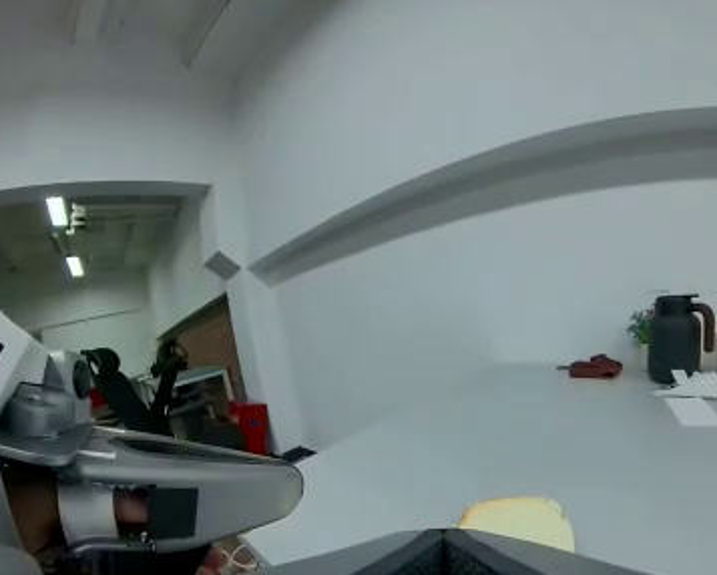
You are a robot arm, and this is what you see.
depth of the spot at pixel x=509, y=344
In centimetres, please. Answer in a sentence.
I'd say 96.4cm.

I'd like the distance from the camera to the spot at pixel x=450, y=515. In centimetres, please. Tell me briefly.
25.0cm or so.

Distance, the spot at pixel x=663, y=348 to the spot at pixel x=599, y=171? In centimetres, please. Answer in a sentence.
The distance is about 59.6cm.

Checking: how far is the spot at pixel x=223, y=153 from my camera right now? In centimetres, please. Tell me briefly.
Maybe 225.0cm.

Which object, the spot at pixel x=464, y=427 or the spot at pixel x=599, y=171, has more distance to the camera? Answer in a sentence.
The more distant is the spot at pixel x=599, y=171.

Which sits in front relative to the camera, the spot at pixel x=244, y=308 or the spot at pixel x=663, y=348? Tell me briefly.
the spot at pixel x=663, y=348

